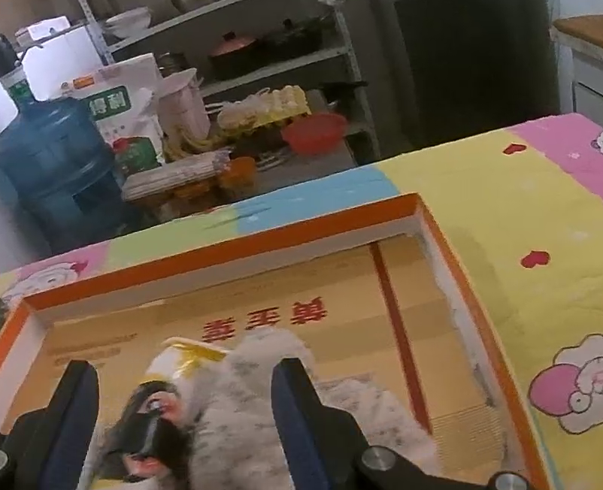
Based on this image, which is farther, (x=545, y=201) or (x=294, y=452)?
(x=545, y=201)

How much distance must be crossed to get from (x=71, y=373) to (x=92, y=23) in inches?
77.69

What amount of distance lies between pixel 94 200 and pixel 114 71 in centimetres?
46.1

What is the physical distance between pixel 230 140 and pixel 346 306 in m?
1.188

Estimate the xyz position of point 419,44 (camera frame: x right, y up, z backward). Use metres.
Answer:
(0.491, 0.760, -1.640)

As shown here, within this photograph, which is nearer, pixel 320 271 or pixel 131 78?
pixel 320 271

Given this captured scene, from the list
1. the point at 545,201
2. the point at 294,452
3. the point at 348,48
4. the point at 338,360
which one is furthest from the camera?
the point at 348,48

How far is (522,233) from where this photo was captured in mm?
274

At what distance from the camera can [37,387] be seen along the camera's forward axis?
0.263 meters

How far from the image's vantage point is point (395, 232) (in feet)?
0.960

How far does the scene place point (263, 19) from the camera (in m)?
1.979

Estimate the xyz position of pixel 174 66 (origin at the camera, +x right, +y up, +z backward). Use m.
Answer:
(-0.533, 0.800, -1.890)

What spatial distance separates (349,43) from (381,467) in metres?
1.942

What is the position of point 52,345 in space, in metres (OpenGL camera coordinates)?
(-0.182, -0.076, -0.301)

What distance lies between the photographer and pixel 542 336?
0.207m

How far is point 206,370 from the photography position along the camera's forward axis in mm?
207

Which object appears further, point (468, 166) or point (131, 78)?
point (131, 78)

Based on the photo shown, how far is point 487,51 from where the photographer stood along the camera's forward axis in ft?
5.485

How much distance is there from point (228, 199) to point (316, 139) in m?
0.296

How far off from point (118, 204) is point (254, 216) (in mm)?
767

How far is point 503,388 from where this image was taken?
16.9cm

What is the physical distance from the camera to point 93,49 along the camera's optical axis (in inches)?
65.87

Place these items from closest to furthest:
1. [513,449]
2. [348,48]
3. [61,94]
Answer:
[513,449]
[61,94]
[348,48]
